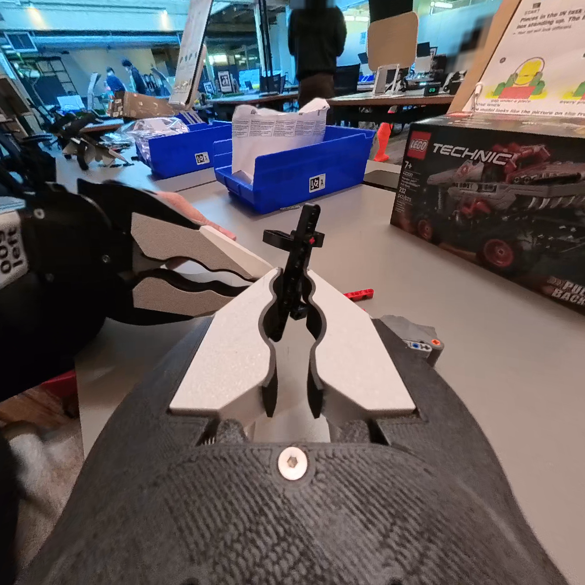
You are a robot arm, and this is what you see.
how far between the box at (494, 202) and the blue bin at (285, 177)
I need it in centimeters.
31.7 cm
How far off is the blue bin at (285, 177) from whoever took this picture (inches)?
17.7 in
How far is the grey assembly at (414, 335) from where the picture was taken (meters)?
0.205 m
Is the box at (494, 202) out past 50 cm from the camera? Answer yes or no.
No
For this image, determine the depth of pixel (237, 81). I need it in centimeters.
474.8 cm
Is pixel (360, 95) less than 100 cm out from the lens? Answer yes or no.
No
